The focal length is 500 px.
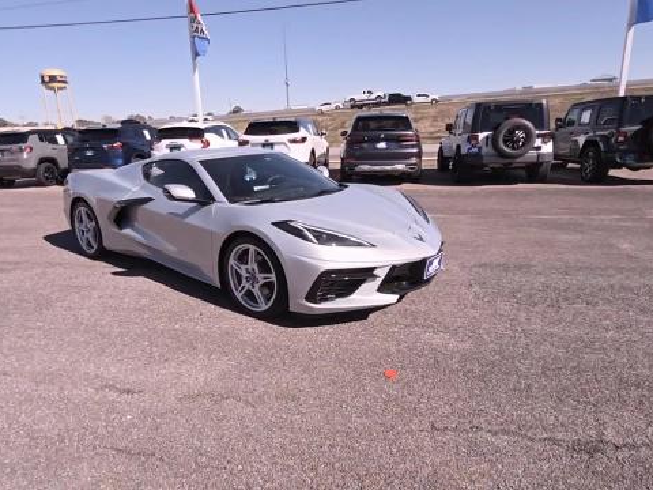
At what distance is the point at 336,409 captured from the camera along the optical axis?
9.22 ft

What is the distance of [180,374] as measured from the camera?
125 inches

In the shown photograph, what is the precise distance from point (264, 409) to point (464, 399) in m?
1.13

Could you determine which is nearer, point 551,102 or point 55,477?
point 55,477

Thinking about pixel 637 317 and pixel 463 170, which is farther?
pixel 463 170

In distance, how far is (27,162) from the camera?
13.1m

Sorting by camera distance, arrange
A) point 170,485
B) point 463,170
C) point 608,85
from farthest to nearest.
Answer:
point 608,85
point 463,170
point 170,485

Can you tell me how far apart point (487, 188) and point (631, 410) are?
861 cm

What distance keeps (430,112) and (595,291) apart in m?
36.0

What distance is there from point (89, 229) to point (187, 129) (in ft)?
25.0

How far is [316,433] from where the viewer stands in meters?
2.61

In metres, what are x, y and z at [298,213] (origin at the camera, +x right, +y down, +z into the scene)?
(-0.22, -0.25, 3.94)

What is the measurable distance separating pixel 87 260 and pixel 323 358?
3.71m

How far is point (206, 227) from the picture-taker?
4.18m

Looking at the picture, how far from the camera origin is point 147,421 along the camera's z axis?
8.86 feet

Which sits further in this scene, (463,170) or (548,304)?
(463,170)

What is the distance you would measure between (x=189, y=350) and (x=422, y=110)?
129ft

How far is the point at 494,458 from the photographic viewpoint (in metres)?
2.43

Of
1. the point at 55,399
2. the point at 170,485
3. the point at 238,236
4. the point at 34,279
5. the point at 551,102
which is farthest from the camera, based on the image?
the point at 551,102

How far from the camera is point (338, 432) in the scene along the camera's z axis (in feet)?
8.59

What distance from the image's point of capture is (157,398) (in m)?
2.92

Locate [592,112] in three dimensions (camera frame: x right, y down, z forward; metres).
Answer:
(5.78, -2.89, 11.37)

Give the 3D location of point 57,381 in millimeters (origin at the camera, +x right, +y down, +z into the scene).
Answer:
(-1697, 864, 3091)
